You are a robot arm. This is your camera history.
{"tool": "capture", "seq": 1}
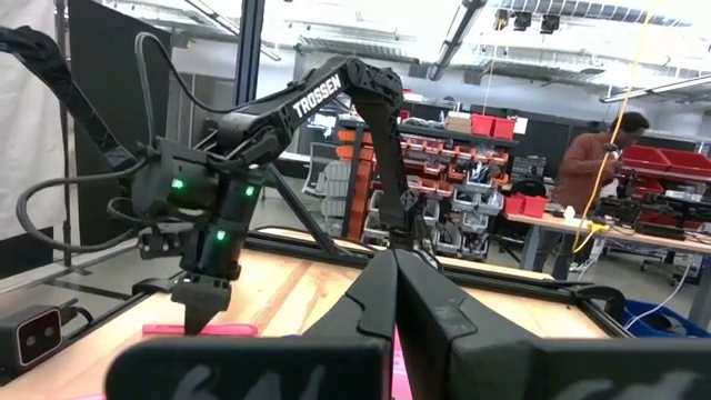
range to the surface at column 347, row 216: 2.47 meters
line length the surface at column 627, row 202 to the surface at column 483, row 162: 1.09 meters
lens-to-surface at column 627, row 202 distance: 2.34 meters
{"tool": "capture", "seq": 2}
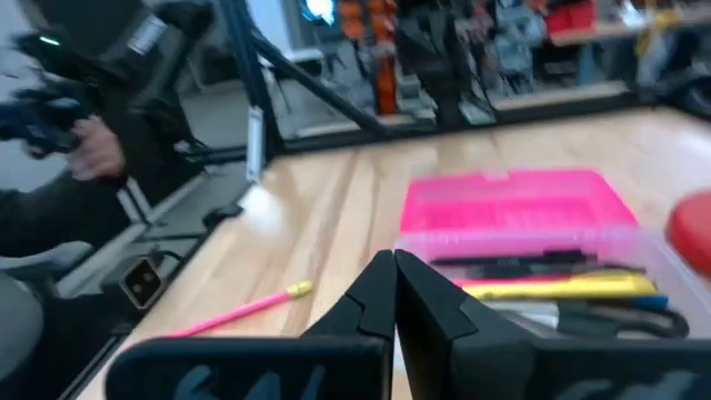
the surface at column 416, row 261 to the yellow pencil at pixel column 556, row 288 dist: 0.24 meters
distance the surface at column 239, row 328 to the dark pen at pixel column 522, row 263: 0.26 meters
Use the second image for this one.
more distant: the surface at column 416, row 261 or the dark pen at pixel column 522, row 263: the dark pen at pixel column 522, row 263
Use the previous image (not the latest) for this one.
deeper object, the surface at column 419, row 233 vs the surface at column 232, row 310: the surface at column 419, row 233
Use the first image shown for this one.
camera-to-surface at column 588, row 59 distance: 4.12 meters
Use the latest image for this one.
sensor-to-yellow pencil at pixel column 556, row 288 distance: 0.28 meters
